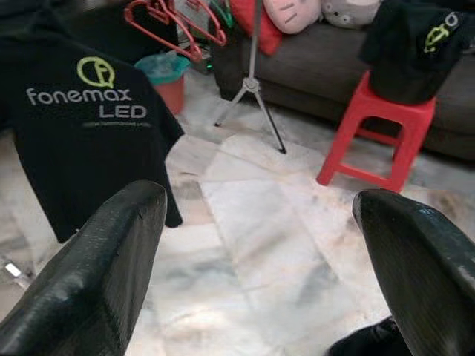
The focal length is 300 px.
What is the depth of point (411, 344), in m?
0.071
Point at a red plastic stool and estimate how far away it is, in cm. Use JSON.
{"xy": [414, 119], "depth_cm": 105.0}
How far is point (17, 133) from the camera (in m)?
0.694
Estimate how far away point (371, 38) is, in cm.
95.2
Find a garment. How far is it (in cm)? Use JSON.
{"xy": [64, 104], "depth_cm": 63.4}
